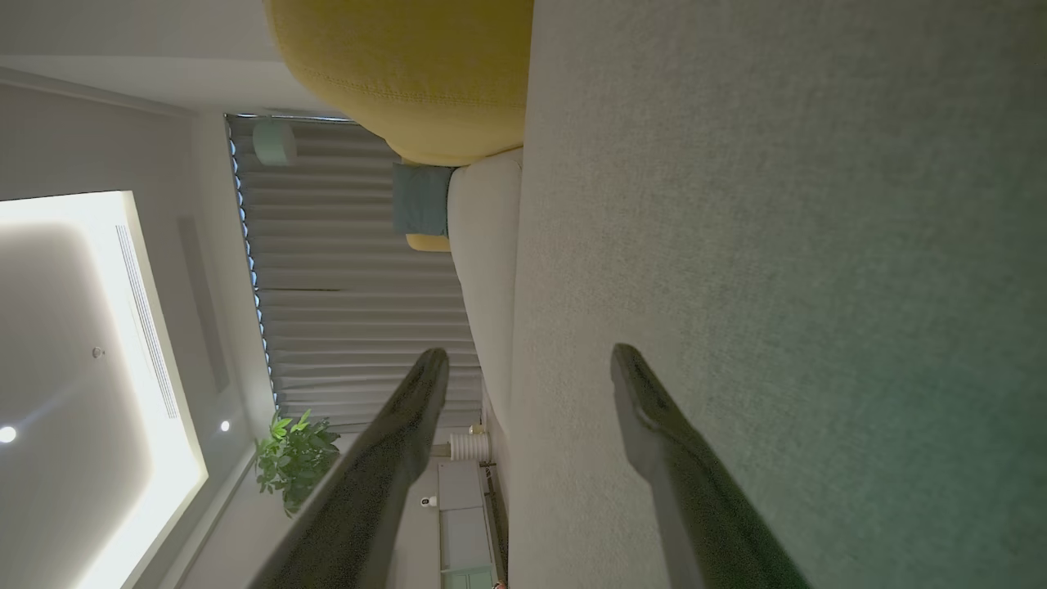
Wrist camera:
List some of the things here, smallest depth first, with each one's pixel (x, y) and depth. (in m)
1. beige fabric sofa: [821, 227], 0.099 m
2. yellow cushion: [443, 83], 0.502 m
3. white cabinet: [466, 551], 2.600 m
4. teal pillow: [420, 192], 2.700 m
5. yellow cushion: [422, 242], 2.920 m
6. green potted plant: [294, 458], 3.274 m
7. white ribbed pot: [463, 447], 3.662 m
8. gray curtain: [346, 307], 3.846 m

